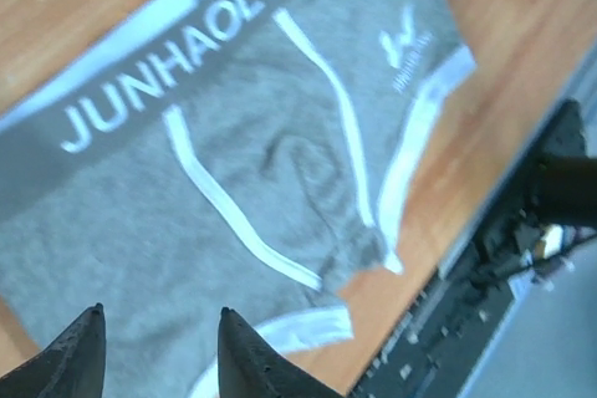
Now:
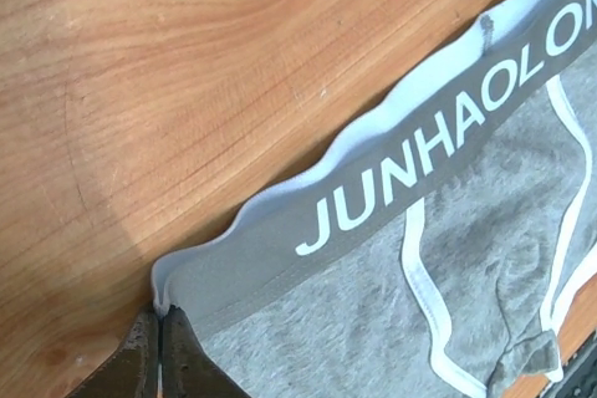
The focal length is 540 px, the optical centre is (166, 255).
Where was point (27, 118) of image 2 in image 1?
out of view
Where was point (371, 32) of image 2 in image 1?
[42, 31]
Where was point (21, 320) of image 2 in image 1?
out of view
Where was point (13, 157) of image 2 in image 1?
out of view
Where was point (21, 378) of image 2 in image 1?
out of view
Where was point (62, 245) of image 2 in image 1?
out of view
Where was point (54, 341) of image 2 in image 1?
out of view
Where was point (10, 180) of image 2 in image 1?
out of view
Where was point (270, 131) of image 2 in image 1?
out of view
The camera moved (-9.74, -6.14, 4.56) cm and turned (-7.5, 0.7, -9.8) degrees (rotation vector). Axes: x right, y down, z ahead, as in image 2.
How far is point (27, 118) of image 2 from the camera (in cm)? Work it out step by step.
In image 1: out of view, so can't triangulate
Depth by eye ≈ 11.6 cm
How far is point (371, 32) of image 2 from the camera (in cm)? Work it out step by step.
In image 1: (42, 31)
Lens distortion: small
With the camera's turn undone = (42, 31) rotated by (7.5, -0.7, 9.8) degrees = (75, -78)
Disparity in x = 75 - 371 = -296 px
Pixels from centre = 75 - 166 = -91 px
Depth = (focal length × move right - pixels from centre × move ahead) / disparity = (540 × (-9.74) - (-91) × 4.56) / (-296) = (-5259.6 - (-414.96)) / (-296) = -4844.64 / (-296) = 16.4 cm
